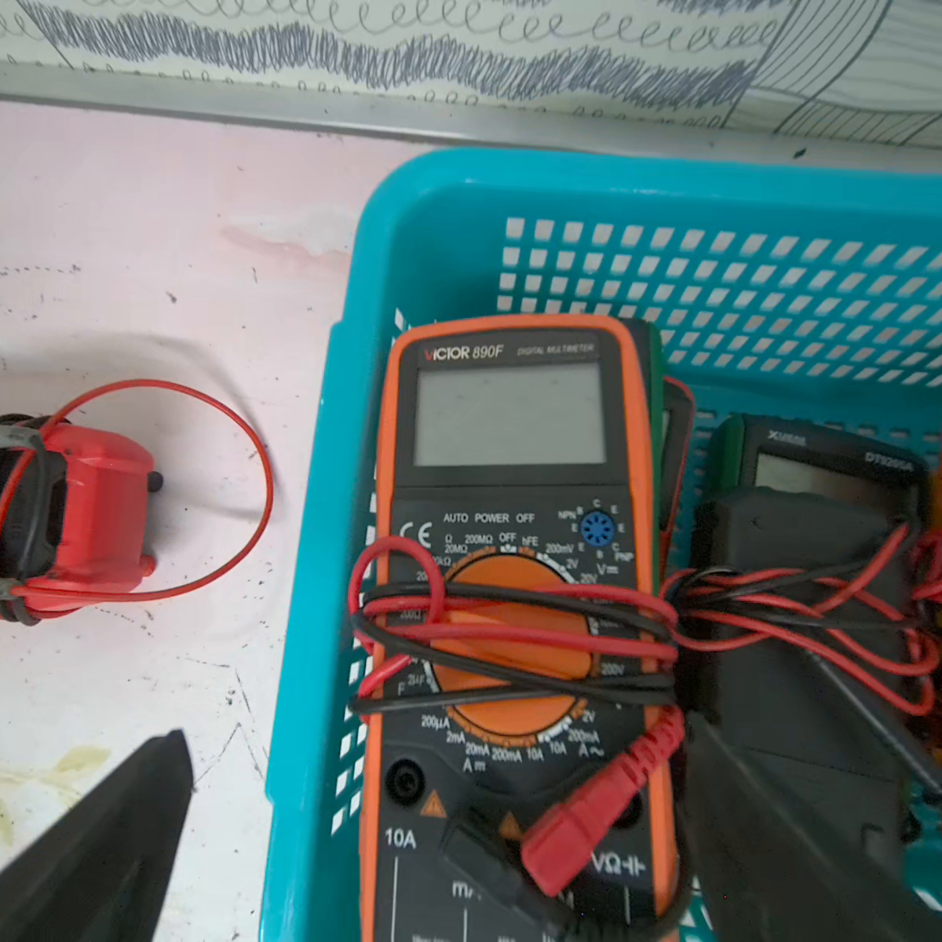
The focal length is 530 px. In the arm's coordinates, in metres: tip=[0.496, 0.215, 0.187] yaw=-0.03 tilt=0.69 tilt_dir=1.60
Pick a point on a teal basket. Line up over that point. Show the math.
Teal basket: at (315, 569)
Spot straight below the gripper: (436, 715)
Offset right in the picture ≈ -0.038 m
Offset up in the picture ≈ 0.035 m
Picture right, in the arm's axes = (cos(yaw), sin(yaw)) = (cos(-0.03), sin(-0.03)) = (1.000, -0.030)
Picture up, in the arm's axes = (-sin(yaw), cos(yaw)) = (0.030, 1.000)
Move = offset right × picture right + offset up × picture up = -0.038 × (1.000, -0.030) + 0.035 × (0.030, 1.000) = (-0.037, 0.036) m
Goal = tip + move = (0.496, 0.215) + (-0.037, 0.036) = (0.459, 0.251) m
Length of the move = √((-0.037)² + 0.036²) = 0.052 m
Lined up before the move (within 0.02 m)? 0.052 ≥ 0.02, so no
